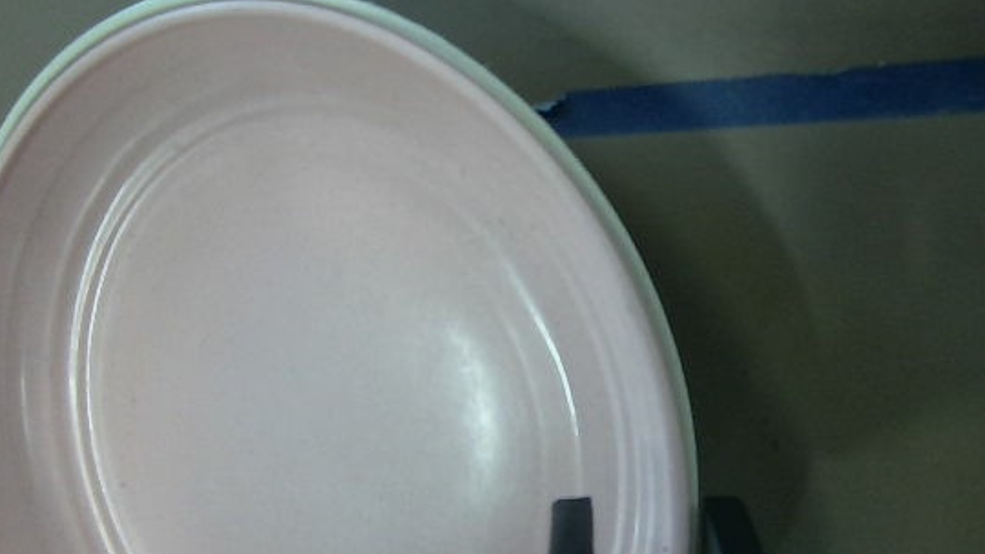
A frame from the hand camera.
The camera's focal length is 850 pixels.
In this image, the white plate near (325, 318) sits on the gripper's left.
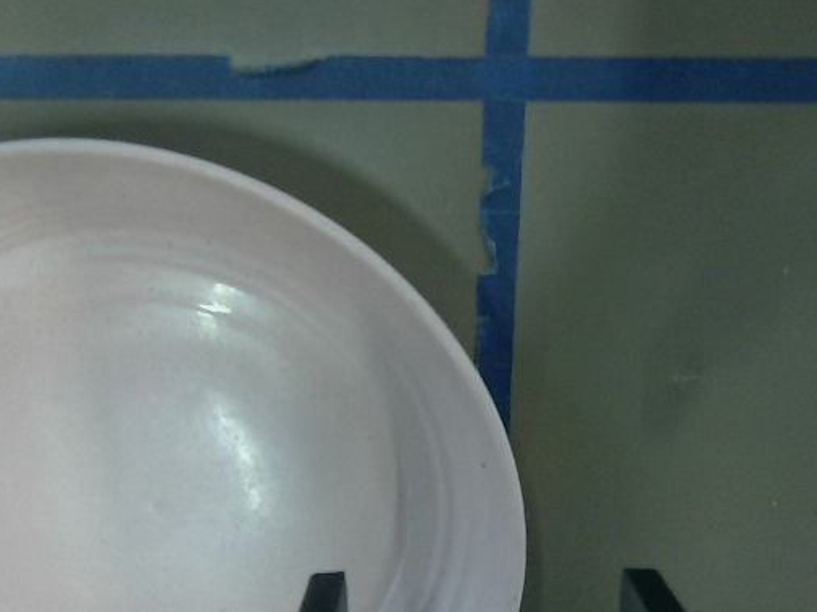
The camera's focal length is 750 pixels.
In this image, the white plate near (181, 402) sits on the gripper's left.
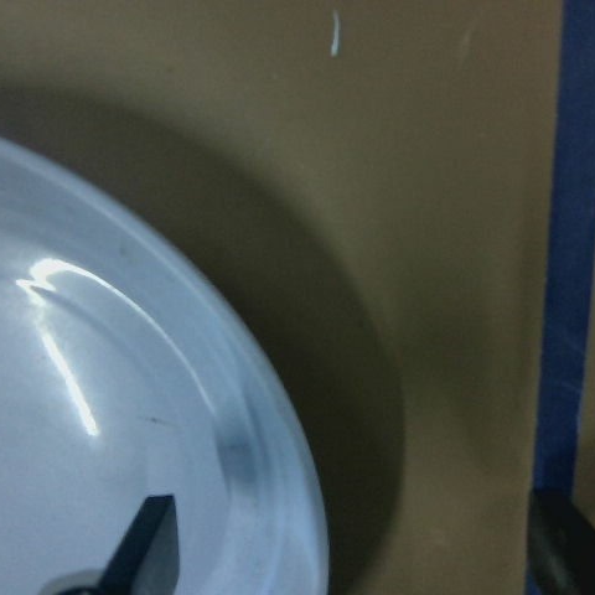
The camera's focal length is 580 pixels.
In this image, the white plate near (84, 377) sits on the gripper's left.
